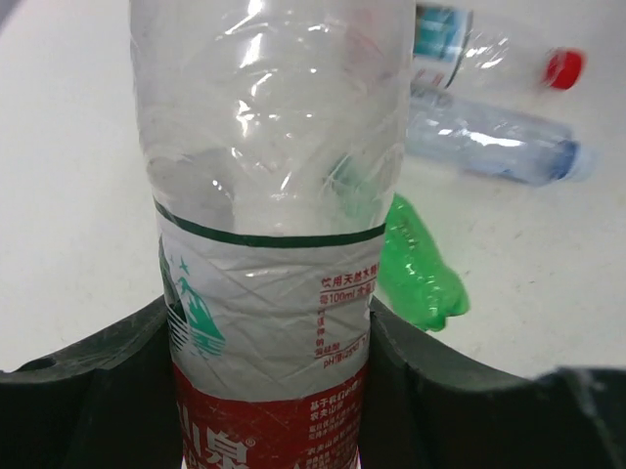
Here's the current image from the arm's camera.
(1) If the robot was trying to centre the bottle near (500, 142), did its aim overshoot to the right?
Solution: no
(2) Scanning the photo from top to bottom, do you reach the cap near (566, 63) after the bottle near (500, 142)?
Solution: no
(3) If the robot turned its wrist camera as little as possible so that the cap near (566, 63) ended up dead centre, would it turn left or right?
Solution: right
